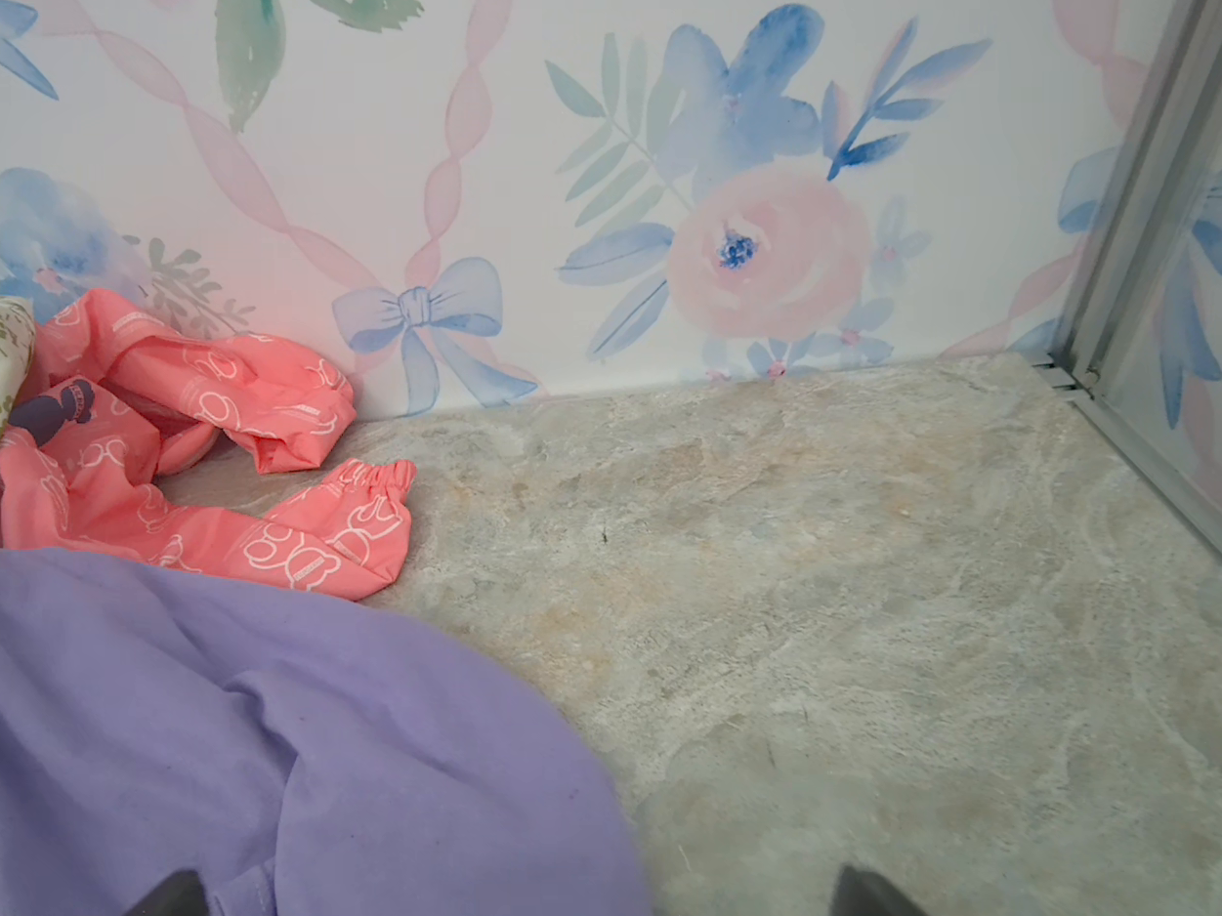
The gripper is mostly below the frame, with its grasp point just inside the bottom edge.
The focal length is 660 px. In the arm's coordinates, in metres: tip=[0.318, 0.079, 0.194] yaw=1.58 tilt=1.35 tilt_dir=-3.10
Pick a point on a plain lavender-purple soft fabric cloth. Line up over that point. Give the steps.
Plain lavender-purple soft fabric cloth: at (10, 733)
Going straight down, the gripper lands: below the picture
Offset right in the picture ≈ -0.226 m
Offset up in the picture ≈ 0.121 m
Picture right, in the arm's axes = (cos(yaw), sin(yaw)) = (cos(1.58), sin(1.58)) = (-0.009, 1.000)
Picture up, in the arm's axes = (-sin(yaw), cos(yaw)) = (-1.000, -0.009)
Move = offset right × picture right + offset up × picture up = -0.226 × (-0.009, 1.000) + 0.121 × (-1.000, -0.009) = (-0.119, -0.227) m
Target = tip + move = (0.318, 0.079) + (-0.119, -0.227) = (0.199, -0.148) m
Length of the move = √((-0.119)² + (-0.227)²) = 0.256 m
Lined up already (within 0.02 m)? 0.256 ≥ 0.02, so no
